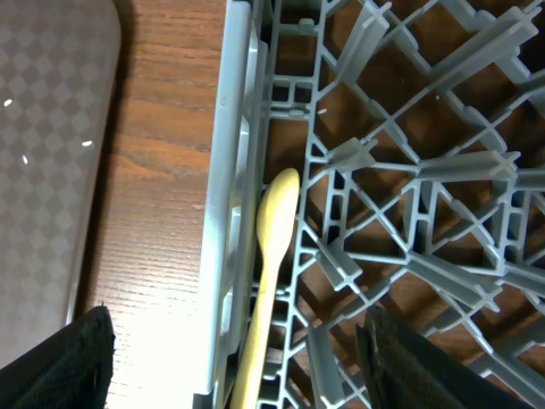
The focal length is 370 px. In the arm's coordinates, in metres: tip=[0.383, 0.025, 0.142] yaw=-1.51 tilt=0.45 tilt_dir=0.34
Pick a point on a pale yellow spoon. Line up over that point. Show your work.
Pale yellow spoon: at (278, 203)
Going straight down, the gripper lands at: (259, 262)
Gap right in the image ≈ 0.010 m
Gap up in the image ≈ 0.034 m
Image right, in the arm's axes = (cos(yaw), sin(yaw)) = (cos(-1.51), sin(-1.51)) = (0.061, -0.998)
Image up, in the arm's axes = (-sin(yaw), cos(yaw)) = (0.998, 0.061)
Move = gap right · image right + gap up · image up = 0.010 · (0.061, -0.998) + 0.034 · (0.998, 0.061) = (0.035, -0.008) m
New position = tip + move = (0.383, 0.025) + (0.035, -0.008) = (0.418, 0.017) m
Distance to move = √(0.035² + (-0.008)²) = 0.036 m
Lined up to begin with (within 0.02 m)? 0.036 ≥ 0.02, so no
